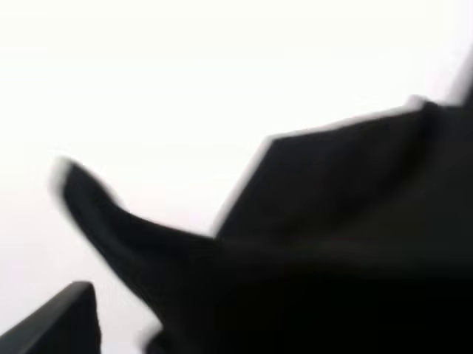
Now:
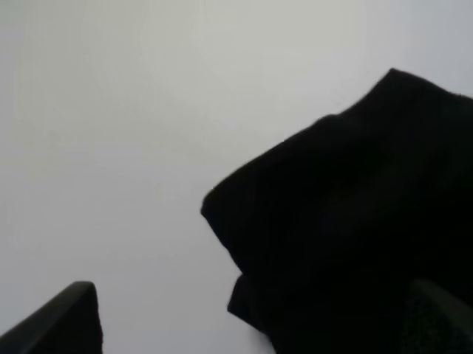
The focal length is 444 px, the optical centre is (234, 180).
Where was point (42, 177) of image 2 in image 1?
out of view
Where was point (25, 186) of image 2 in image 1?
out of view
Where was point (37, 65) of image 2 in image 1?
out of view
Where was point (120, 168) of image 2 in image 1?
[15, 211]
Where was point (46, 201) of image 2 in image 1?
out of view
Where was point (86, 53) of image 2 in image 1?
out of view
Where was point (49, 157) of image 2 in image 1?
out of view
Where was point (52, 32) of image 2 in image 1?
out of view
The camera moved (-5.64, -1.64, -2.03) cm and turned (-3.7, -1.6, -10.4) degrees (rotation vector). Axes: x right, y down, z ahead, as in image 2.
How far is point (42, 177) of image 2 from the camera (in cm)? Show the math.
In image 1: out of view, so can't triangulate
Depth ≈ 36.7 cm
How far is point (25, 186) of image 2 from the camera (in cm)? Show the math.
In image 1: out of view, so can't triangulate
Depth ≈ 37.2 cm
